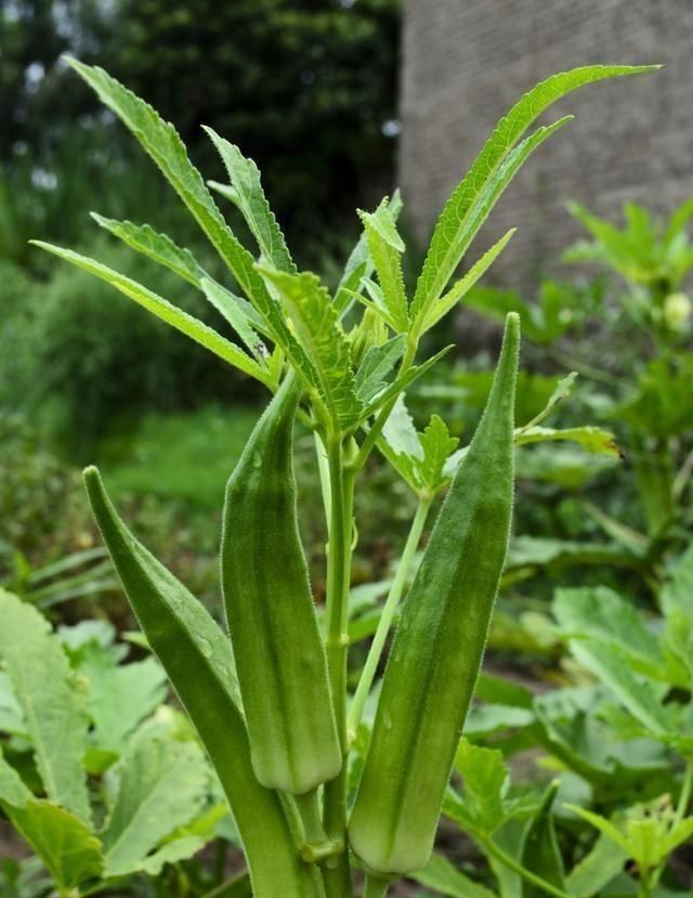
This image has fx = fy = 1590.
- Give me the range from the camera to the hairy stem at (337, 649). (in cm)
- 39.0 centimetres.
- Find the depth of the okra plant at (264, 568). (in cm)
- 38.1 centimetres.
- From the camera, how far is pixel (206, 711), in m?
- 0.395 metres.
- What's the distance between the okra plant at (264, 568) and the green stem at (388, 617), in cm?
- 3.8 centimetres.
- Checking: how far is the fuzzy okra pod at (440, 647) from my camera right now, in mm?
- 384 millimetres.
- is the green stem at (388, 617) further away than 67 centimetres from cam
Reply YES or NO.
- NO.
